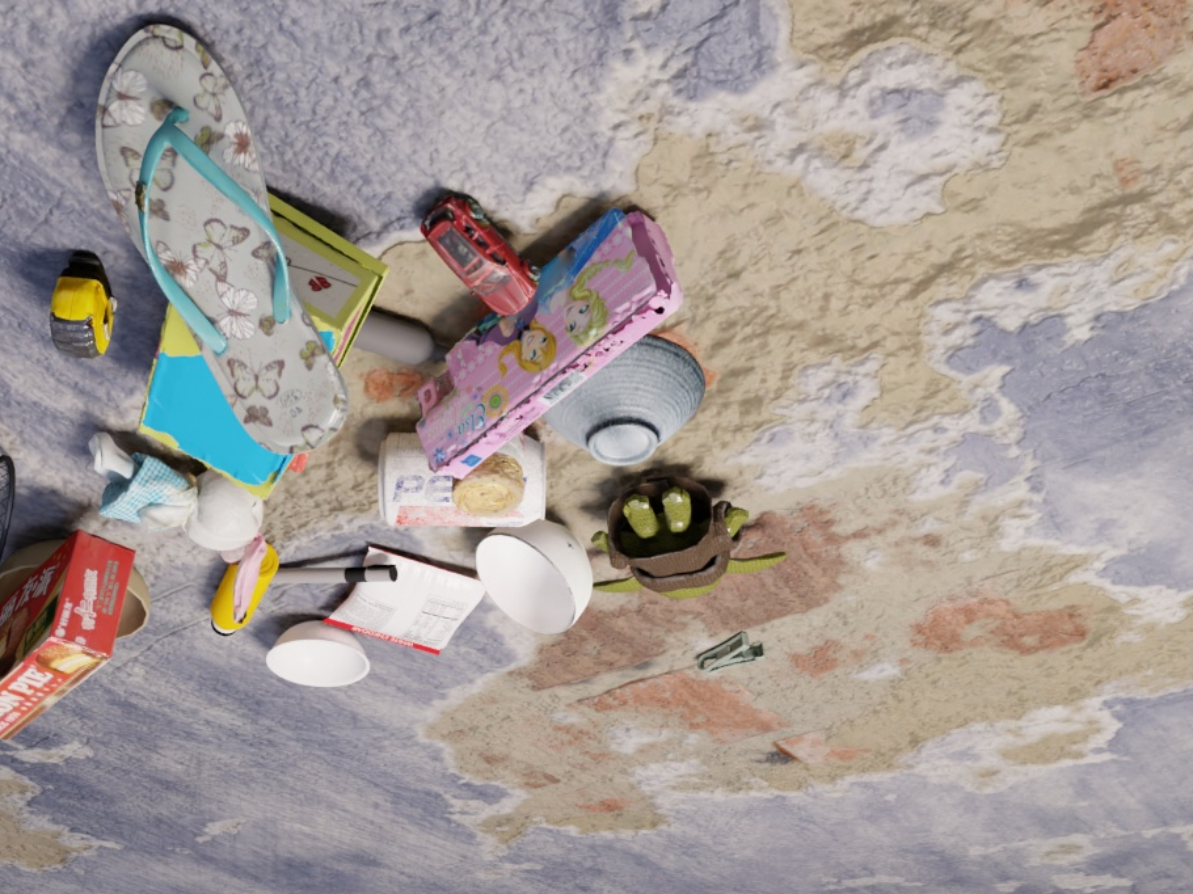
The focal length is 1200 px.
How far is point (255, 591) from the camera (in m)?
1.18
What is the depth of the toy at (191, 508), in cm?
104.8
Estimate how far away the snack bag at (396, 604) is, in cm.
121.9
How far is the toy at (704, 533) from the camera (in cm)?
107.4
